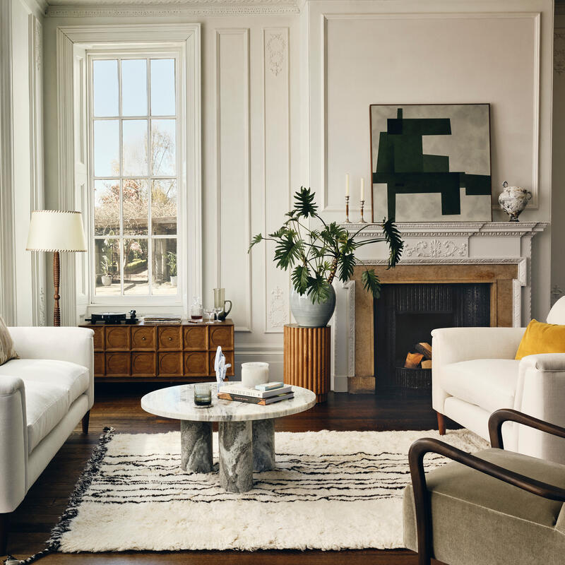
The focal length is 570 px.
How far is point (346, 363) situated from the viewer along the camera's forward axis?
4402mm

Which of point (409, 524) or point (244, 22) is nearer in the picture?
point (409, 524)

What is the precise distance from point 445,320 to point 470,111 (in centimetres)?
166

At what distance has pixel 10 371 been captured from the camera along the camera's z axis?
2.70 metres

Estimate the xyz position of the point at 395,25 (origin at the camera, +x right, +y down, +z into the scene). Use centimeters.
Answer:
(88, -200, 442)

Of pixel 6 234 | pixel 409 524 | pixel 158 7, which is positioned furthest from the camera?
pixel 158 7

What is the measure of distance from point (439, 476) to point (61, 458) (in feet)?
6.66

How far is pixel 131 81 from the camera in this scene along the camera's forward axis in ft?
16.3

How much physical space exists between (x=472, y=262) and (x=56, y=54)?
149 inches

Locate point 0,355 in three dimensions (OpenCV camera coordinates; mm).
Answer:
(-1427, 370, 2867)

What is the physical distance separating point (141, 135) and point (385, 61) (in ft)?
7.09

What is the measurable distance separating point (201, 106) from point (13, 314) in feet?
7.25

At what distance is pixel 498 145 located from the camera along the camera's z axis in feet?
14.6

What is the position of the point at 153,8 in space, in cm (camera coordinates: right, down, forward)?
(-107, -227, 470)

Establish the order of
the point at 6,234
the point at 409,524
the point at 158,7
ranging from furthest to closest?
the point at 158,7, the point at 6,234, the point at 409,524

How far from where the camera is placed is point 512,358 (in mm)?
3146

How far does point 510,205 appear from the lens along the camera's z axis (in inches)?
168

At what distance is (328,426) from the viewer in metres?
3.39

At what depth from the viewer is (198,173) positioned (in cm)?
471

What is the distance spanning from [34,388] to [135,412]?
145 centimetres

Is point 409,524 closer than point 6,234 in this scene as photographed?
Yes

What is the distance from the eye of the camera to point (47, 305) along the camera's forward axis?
15.4ft
